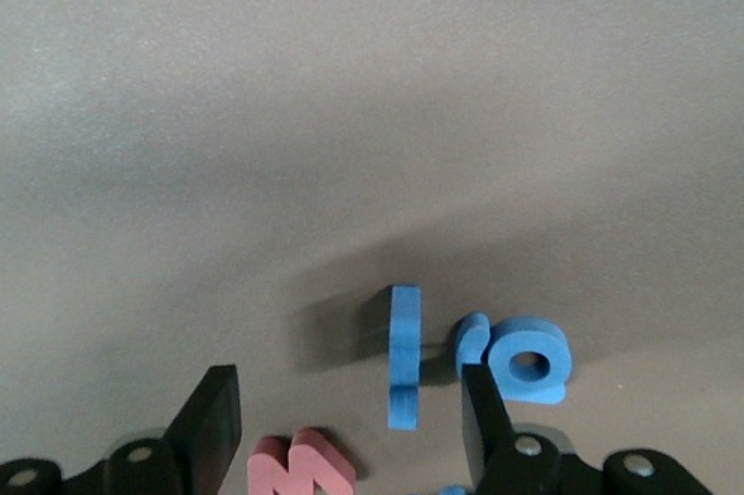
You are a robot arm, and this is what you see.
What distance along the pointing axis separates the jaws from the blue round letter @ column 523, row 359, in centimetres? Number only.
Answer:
0.7
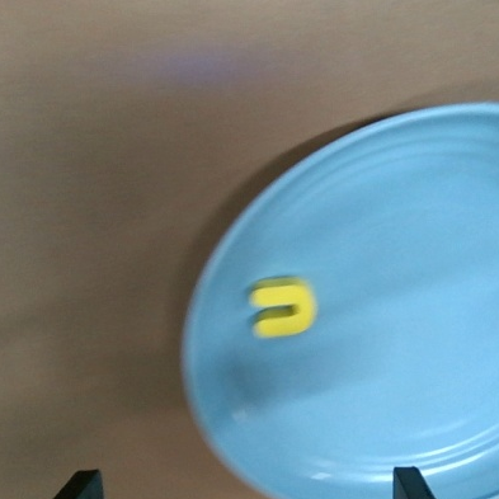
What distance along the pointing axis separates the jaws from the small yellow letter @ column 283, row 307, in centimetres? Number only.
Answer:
4.5
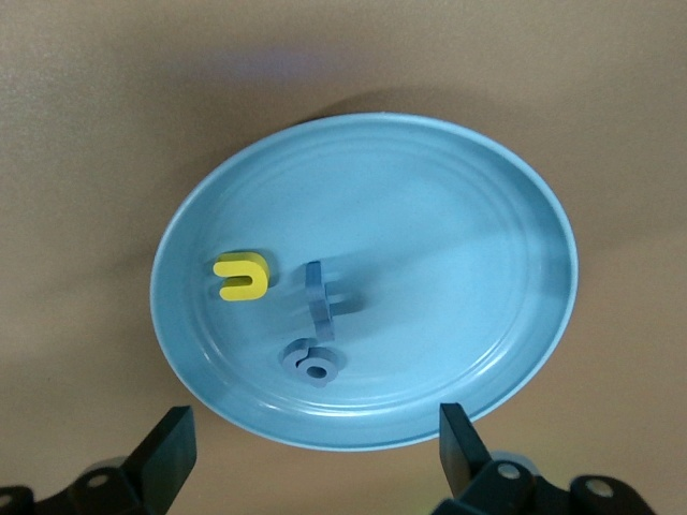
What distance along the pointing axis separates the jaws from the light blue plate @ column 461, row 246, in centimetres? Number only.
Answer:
4.3
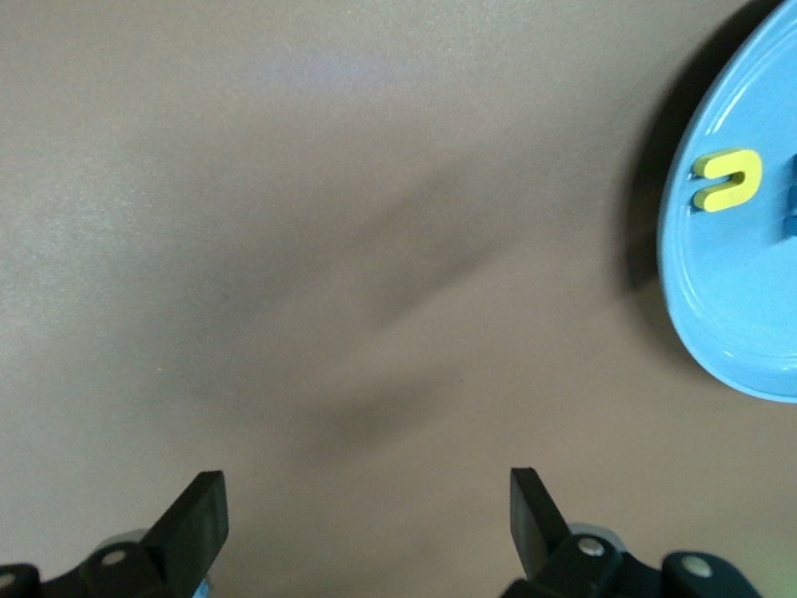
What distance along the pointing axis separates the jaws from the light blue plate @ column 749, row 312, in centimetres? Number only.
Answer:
7.2
